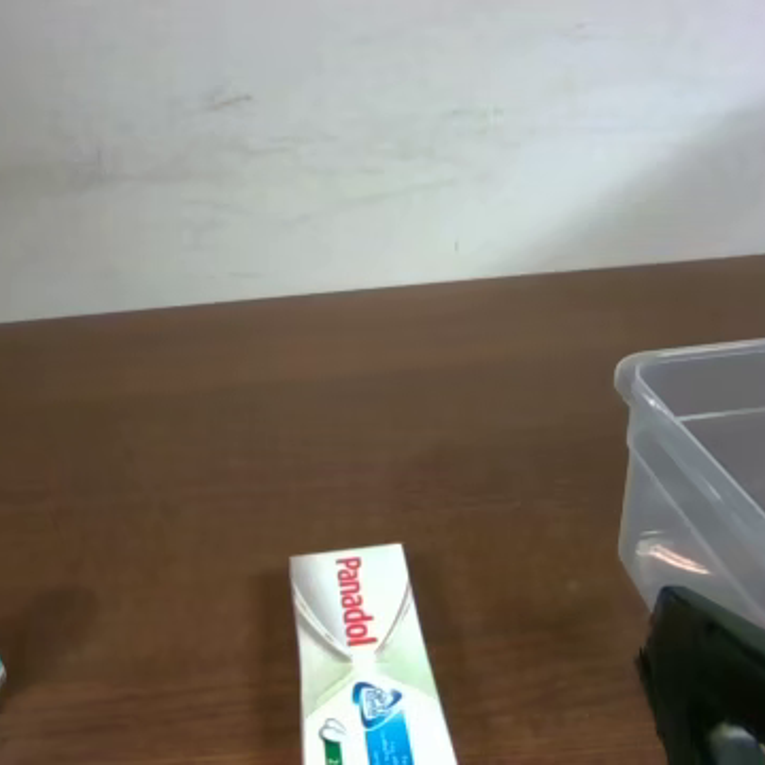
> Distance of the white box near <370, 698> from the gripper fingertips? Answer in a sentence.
From the fingertips, the distance to the white box near <370, 698> comes to 165 millimetres.
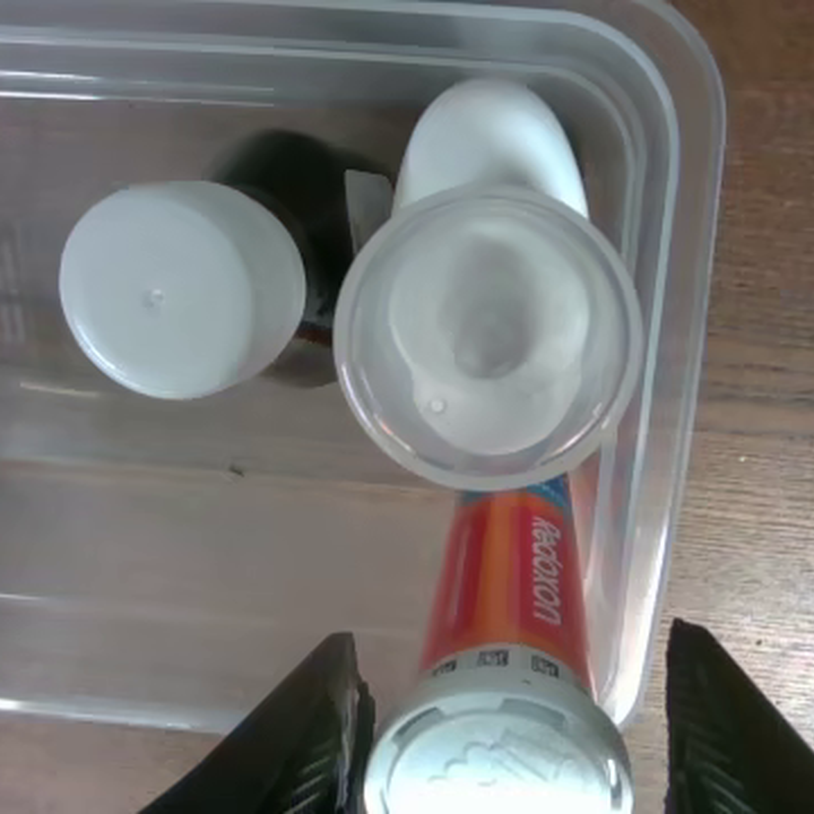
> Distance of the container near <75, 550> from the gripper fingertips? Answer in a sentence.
From the fingertips, the distance to the container near <75, 550> comes to 208 millimetres.
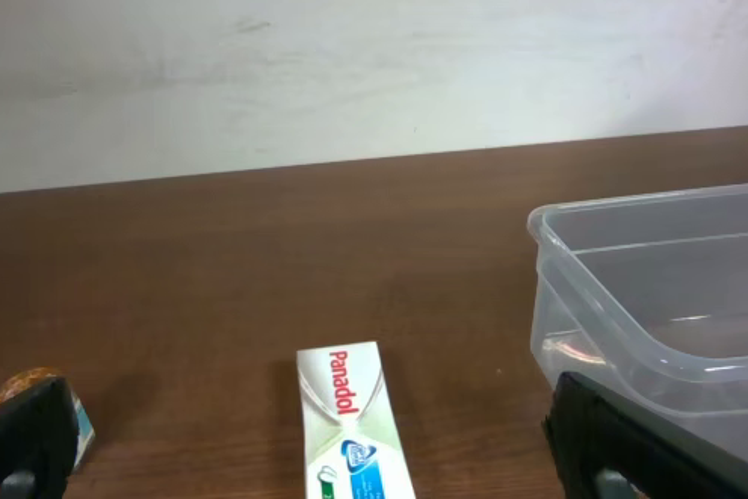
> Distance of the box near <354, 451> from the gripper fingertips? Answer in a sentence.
From the fingertips, the distance to the box near <354, 451> comes to 163 millimetres.
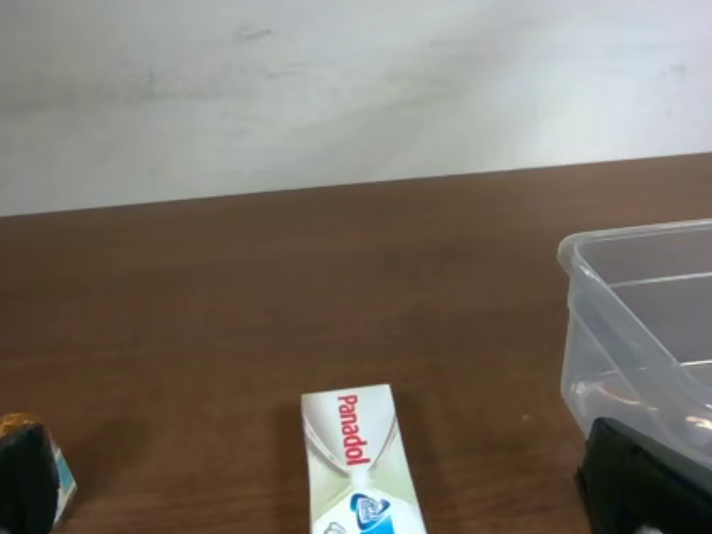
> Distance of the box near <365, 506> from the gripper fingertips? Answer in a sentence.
From the fingertips, the distance to the box near <365, 506> comes to 163 millimetres.
